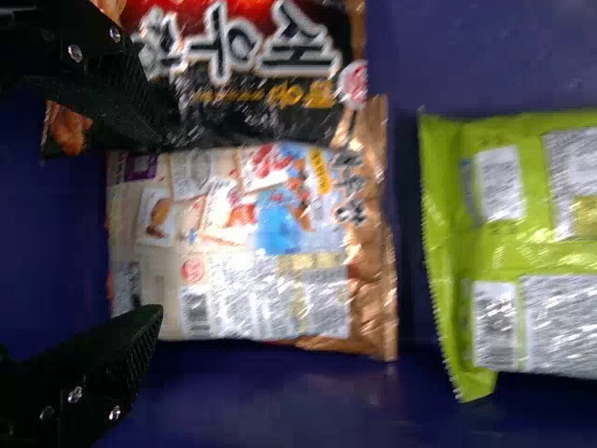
[request] whats closer to the camera the dark packet at column 266, row 103 or the spot at column 555, row 308
Reply in plain English.
[reply] Going with the spot at column 555, row 308.
[request] At what distance from the camera does the spot at column 408, row 329 appear? Reply in plain English.
[reply] About 26.6 cm.
[request] What's the distance to the pale snack bag at column 270, row 271 from the camera position? Reply in plain English.
[reply] Around 24.1 cm.
[request] Give me the range from the camera to the spot at column 231, row 161. Reply in plain English.
[reply] Approximately 24.9 cm.
[request] Where along the depth axis is the spot at column 194, row 315, counting from the camera? Reply in plain English.
[reply] 24.9 cm.
[request] What's the distance to the spot at column 176, row 134 from the camera position? Reply in plain English.
[reply] Close to 23.6 cm.
